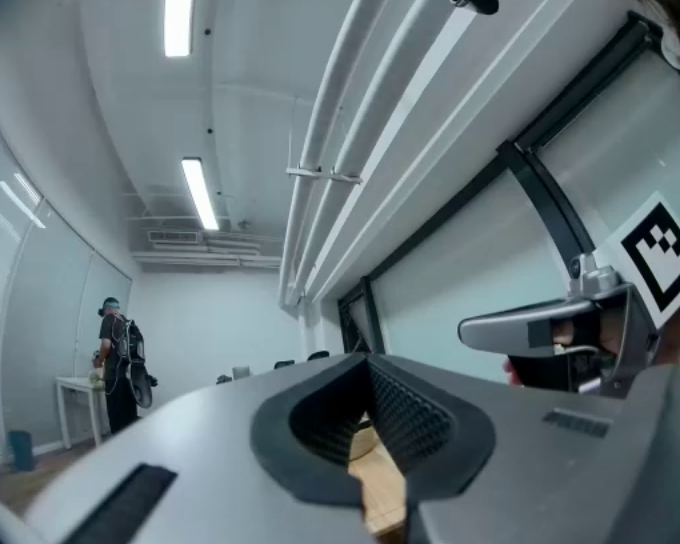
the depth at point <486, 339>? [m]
0.13 metres
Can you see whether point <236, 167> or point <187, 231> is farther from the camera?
point <187, 231>
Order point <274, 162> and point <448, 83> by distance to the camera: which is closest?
point <448, 83>
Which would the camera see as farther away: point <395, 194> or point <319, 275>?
point <319, 275>
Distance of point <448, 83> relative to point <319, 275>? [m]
2.23 metres
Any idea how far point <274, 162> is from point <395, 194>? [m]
1.92 metres
